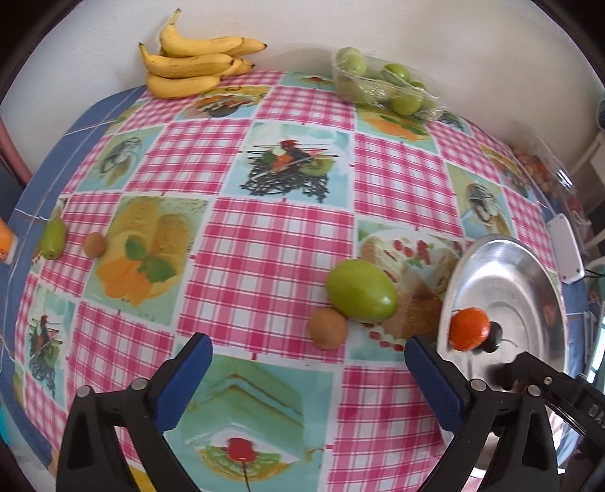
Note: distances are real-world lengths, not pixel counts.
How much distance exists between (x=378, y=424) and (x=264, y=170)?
0.244 meters

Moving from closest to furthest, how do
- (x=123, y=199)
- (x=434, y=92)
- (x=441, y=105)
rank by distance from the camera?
1. (x=123, y=199)
2. (x=441, y=105)
3. (x=434, y=92)

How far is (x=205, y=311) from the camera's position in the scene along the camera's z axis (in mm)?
159

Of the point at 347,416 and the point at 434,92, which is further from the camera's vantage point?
the point at 434,92

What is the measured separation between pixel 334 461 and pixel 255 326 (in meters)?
0.118

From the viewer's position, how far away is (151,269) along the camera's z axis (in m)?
0.166

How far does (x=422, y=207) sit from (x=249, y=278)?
18.3 cm

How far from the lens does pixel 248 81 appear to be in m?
0.301

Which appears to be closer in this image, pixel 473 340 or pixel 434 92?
pixel 473 340

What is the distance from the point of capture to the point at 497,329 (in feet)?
0.494

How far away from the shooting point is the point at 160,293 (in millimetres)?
160

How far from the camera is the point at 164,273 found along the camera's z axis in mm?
166

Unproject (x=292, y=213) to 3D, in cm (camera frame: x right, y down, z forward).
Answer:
(-1.2, -4.6, 19.6)

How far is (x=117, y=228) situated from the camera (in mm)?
177

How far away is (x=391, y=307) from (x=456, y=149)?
298mm

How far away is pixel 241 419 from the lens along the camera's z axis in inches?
5.17

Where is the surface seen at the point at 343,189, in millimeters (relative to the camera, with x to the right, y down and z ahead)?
(35, -74, 212)

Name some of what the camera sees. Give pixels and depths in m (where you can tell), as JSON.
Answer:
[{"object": "wrapped plastic tray", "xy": [382, 81]}, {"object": "table", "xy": [287, 242], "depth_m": 0.185}, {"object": "plain pale wall", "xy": [453, 45]}]
